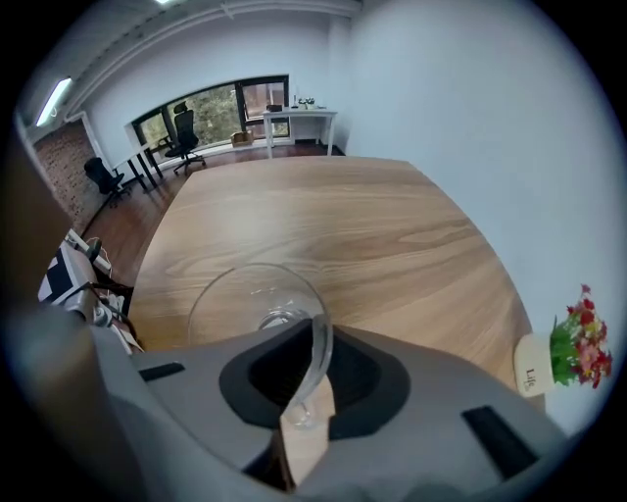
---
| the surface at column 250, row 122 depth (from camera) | 229 cm. |
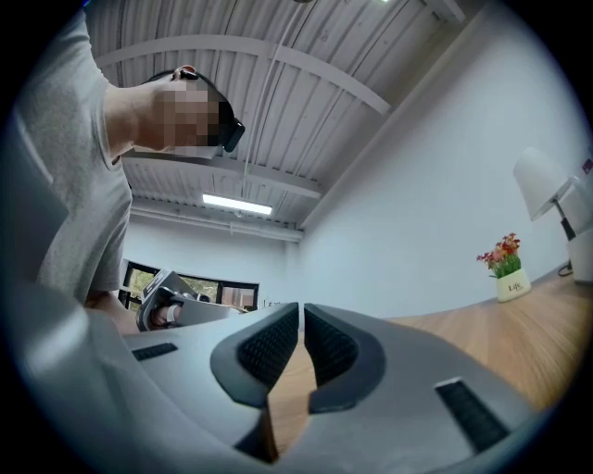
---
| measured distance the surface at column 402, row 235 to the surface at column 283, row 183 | 195 cm. |
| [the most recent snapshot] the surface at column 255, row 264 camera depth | 338 cm. |
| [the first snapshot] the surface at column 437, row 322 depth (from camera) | 16 cm. |
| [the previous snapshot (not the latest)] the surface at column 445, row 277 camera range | 20 cm. |
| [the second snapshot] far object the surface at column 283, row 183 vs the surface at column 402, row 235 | The surface at column 283, row 183. |
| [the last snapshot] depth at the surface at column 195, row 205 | 304 cm. |
